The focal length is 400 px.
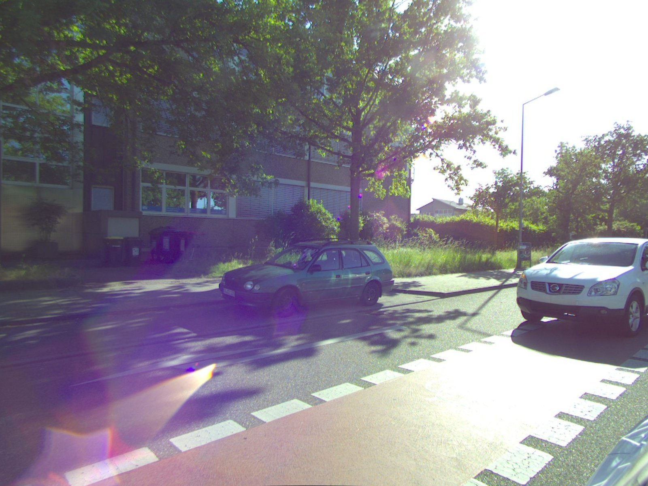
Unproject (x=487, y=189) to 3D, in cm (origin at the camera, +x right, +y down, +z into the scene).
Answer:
(964, -303, 2400)

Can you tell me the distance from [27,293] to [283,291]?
545cm

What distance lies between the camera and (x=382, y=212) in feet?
98.9

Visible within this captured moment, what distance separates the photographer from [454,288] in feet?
38.6

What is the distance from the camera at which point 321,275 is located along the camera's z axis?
27.1 feet

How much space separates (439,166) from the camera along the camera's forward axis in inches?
752

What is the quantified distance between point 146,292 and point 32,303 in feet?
7.20

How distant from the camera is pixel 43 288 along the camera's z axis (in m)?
8.72

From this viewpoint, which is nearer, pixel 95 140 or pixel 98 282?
pixel 98 282

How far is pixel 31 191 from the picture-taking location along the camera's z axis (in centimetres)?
1556

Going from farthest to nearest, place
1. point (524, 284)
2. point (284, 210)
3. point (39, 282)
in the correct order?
point (284, 210) → point (39, 282) → point (524, 284)

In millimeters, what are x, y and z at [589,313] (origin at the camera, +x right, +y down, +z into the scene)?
(4244, 1085, 6577)

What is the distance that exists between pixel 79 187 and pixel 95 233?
3.16m

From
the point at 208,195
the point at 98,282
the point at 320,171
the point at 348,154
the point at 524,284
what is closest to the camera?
the point at 524,284

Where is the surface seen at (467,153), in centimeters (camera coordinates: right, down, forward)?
(688, -410, 1935)

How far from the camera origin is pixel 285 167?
2404 cm

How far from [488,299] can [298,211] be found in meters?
9.91

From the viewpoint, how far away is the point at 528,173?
24480mm

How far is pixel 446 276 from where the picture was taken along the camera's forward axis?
14.9 m

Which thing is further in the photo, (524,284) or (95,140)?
(95,140)

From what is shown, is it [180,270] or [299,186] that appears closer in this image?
[180,270]

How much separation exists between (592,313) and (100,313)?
8.36 metres

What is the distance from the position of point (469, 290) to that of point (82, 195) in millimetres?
16039
